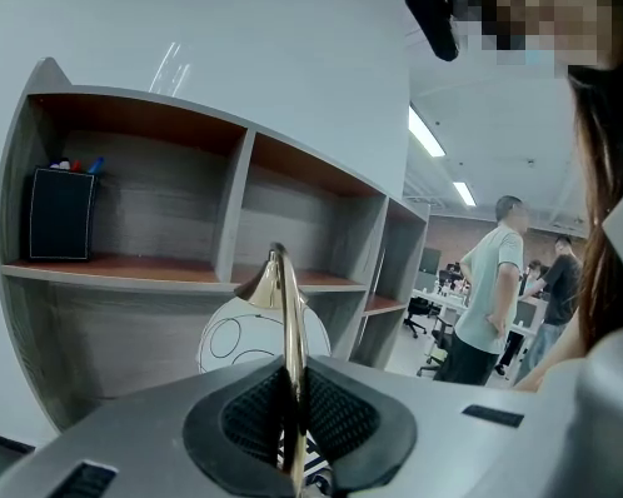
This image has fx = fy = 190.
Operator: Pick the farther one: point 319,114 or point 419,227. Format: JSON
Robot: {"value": "point 419,227"}
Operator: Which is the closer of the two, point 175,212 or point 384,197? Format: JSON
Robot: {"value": "point 175,212"}
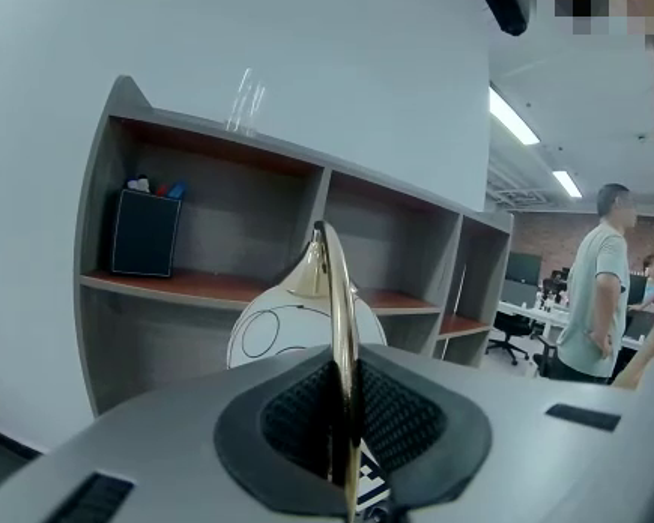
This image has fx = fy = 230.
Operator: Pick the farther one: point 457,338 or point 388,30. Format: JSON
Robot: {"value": "point 457,338"}
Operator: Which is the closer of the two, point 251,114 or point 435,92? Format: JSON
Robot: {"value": "point 251,114"}
